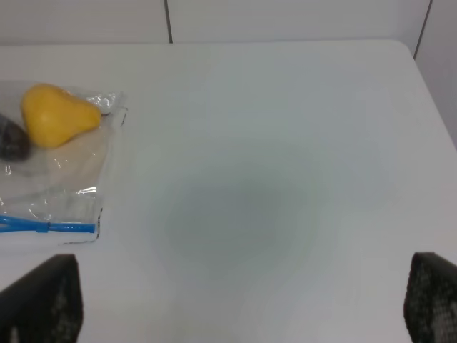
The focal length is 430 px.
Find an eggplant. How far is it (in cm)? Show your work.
Pixel: (13, 139)
Opposite edges: (15, 123), (15, 161)
Apparent size = 161 − 123 = 38 px
Real size ≈ 4.5 cm
Depth = focal length × real size / apparent size = 430 × 4.5 / 38 = 50.9 cm
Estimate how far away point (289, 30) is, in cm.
67.3
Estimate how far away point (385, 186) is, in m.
0.48
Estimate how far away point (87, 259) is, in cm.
42.9
